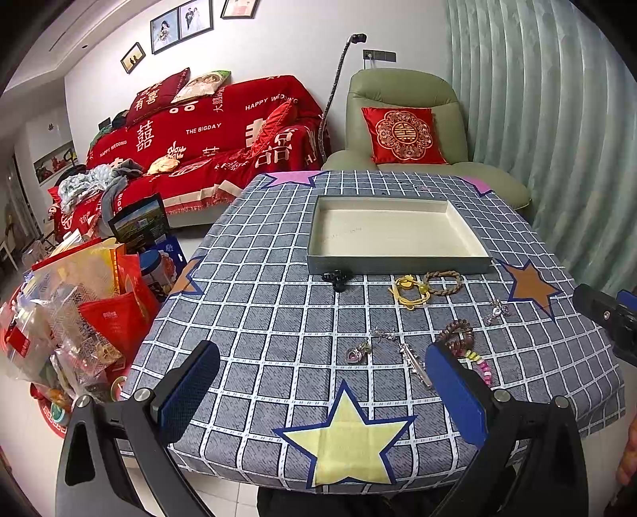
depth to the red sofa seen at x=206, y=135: 1488 mm
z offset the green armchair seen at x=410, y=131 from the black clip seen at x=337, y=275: 755 mm
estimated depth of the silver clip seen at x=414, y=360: 241 mm
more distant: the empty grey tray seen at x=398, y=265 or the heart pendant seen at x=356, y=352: The empty grey tray
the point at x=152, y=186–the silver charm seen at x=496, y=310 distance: 1719 mm
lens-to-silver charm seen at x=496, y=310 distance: 276 mm
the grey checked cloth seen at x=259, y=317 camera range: 305 mm
